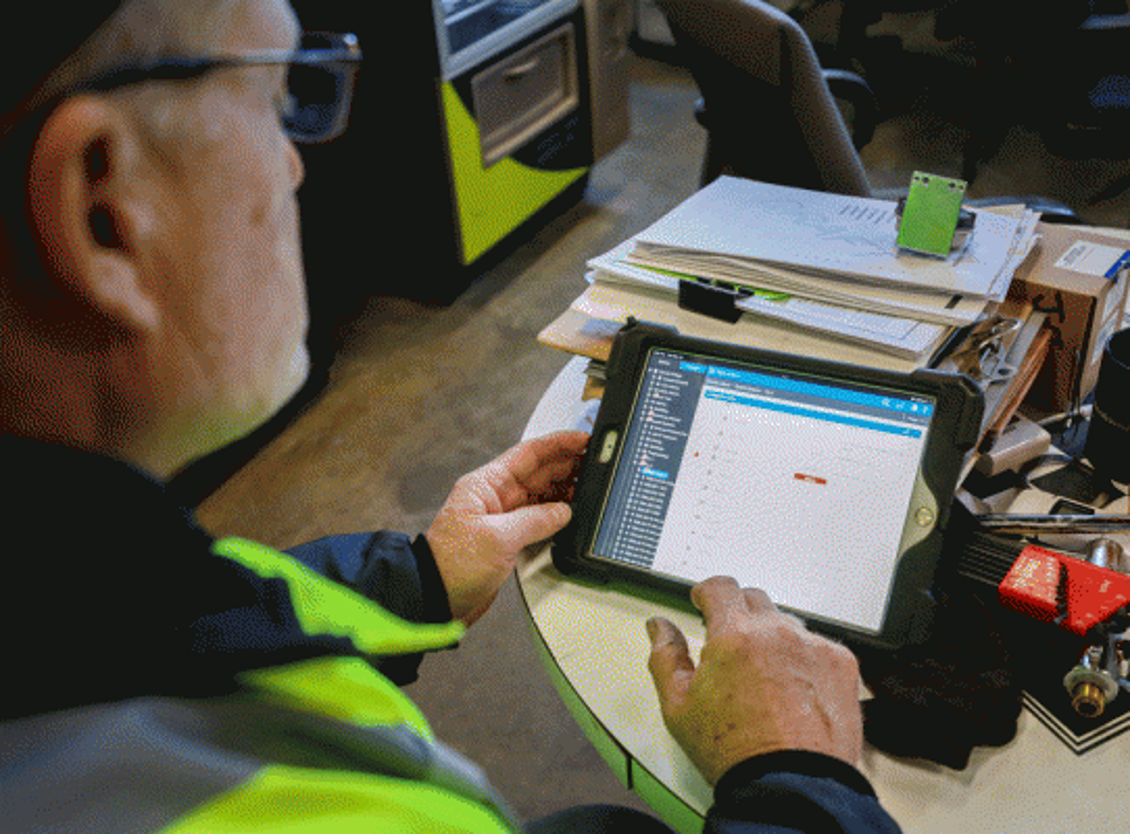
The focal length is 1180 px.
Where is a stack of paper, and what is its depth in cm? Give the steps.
Position in the image: (812, 274)
Edges: (591, 261), (1008, 282)
Size in the image = √((1008 - 591)² + (282 - 261)²) = 418 px
Physical size ≈ 31.0 cm
Distance = focal length × physical size / size in the image = 1180 × 31.0 / 418 = 87.5 cm
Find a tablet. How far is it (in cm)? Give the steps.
Position in the image: (774, 478)
Edges: (586, 457), (949, 503)
Size in the image = √((949 - 586)² + (503 - 457)²) = 366 px
Physical size ≈ 22.5 cm
Distance = focal length × physical size / size in the image = 1180 × 22.5 / 366 = 72.5 cm
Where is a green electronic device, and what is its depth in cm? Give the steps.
Position in the image: (930, 213)
Edges: (922, 253), (941, 178)
Size in the image = √((941 - 922)² + (253 - 178)²) = 77 px
Physical size ≈ 5.7 cm
Distance = focal length × physical size / size in the image = 1180 × 5.7 / 77 = 87.4 cm
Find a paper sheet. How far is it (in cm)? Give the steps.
Position in the image: (826, 240)
Edges: (643, 232), (1018, 261)
Size in the image = √((1018 - 643)² + (261 - 232)²) = 376 px
Physical size ≈ 28.9 cm
Distance = focal length × physical size / size in the image = 1180 × 28.9 / 376 = 90.7 cm
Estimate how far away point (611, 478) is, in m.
0.754
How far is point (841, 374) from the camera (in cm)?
72.8
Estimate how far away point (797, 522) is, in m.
0.716
